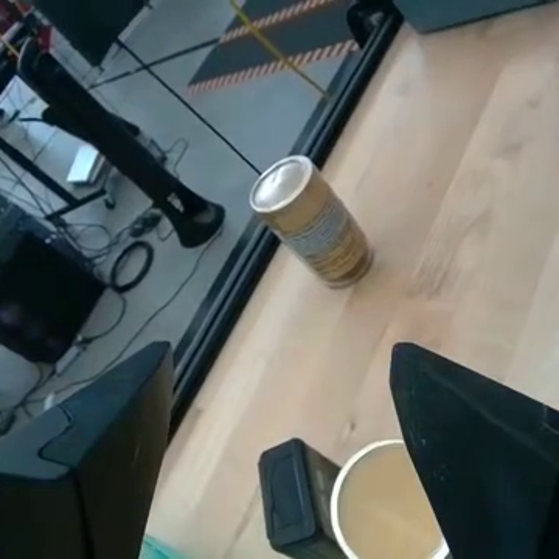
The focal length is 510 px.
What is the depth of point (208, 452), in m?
0.43
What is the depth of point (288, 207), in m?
0.38
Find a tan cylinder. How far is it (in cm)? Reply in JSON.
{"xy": [297, 204], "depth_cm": 37.7}
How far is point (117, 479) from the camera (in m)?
0.07
